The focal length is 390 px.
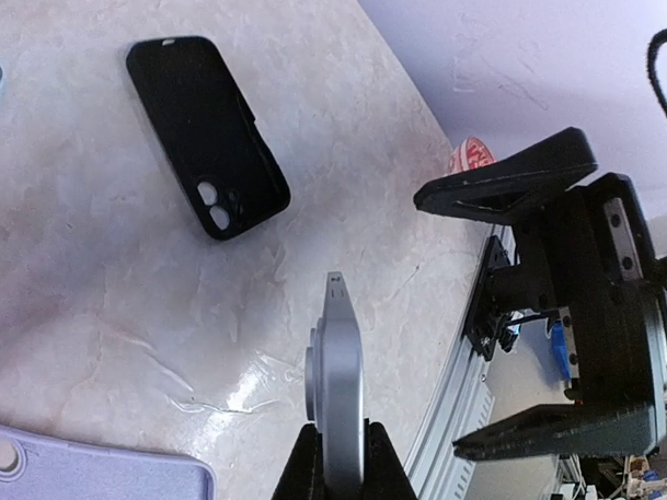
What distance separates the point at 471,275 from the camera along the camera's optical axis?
485mm

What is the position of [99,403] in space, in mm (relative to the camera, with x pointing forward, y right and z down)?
(164, -121, 79)

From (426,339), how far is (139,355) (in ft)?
0.907

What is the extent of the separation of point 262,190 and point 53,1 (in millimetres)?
212

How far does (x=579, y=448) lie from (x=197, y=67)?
310 mm

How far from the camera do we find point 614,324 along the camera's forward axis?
13.2 cm

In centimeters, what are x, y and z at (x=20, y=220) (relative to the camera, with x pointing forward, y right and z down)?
(15.4, -16.2, -1.5)

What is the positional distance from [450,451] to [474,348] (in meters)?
0.136

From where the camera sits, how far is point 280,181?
0.278 m

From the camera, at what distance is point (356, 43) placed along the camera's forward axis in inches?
16.89

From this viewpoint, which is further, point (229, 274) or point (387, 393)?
point (387, 393)

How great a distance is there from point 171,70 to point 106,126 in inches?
2.52

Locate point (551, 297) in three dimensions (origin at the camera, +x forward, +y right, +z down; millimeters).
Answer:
(164, 104, 23)

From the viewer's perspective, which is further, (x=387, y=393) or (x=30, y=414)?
(x=387, y=393)

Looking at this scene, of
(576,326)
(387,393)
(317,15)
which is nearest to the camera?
(576,326)

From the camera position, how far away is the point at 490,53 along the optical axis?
49.8cm

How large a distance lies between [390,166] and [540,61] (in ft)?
1.025

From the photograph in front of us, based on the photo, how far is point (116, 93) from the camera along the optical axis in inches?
8.14

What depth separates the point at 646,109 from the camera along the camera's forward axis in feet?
1.366

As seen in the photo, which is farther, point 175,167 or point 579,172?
point 175,167

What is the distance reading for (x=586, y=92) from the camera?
1.496 ft

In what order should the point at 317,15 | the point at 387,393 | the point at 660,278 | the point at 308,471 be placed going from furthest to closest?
the point at 317,15 → the point at 387,393 → the point at 660,278 → the point at 308,471

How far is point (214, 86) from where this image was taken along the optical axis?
256 mm
